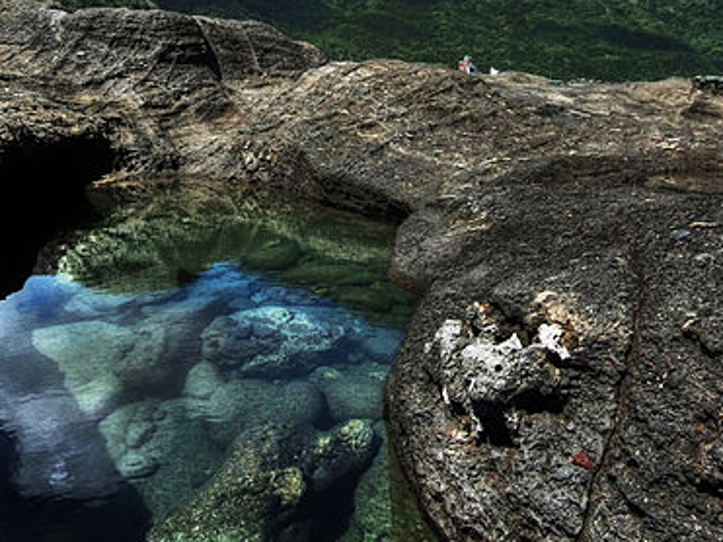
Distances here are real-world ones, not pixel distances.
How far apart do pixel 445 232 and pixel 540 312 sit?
17.9 ft

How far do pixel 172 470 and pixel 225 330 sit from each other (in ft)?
14.0

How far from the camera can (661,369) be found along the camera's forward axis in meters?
7.42

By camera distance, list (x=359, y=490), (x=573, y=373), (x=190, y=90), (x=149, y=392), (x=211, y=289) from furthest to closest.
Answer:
(x=190, y=90), (x=211, y=289), (x=149, y=392), (x=359, y=490), (x=573, y=373)

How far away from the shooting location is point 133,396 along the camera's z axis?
470 inches

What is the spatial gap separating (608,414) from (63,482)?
6.70 metres

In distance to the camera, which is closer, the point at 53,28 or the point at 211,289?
the point at 211,289

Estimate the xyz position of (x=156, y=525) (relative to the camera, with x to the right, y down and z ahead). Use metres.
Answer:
(-2.23, 2.85, 9.14)

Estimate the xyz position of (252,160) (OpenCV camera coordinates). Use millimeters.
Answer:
(-3453, -3723, 24246)

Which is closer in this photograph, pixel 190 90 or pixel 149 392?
pixel 149 392

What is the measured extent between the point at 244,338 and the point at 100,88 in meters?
17.5

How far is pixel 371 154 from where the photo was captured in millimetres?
20533

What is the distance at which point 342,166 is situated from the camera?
821 inches

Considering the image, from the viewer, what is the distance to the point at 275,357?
13.0 m

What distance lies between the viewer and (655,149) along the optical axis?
15.4 metres

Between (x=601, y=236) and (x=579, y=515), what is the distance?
4.36 m

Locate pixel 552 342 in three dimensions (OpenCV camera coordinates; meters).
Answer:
(2.33, 0.86, 8.44)

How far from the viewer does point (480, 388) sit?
8.45m

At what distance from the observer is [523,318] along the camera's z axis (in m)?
9.27

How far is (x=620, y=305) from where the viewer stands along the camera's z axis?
8.40 metres

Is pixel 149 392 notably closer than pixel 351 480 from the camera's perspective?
No

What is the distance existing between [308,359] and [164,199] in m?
11.7

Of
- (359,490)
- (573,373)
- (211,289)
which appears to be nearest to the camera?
(573,373)
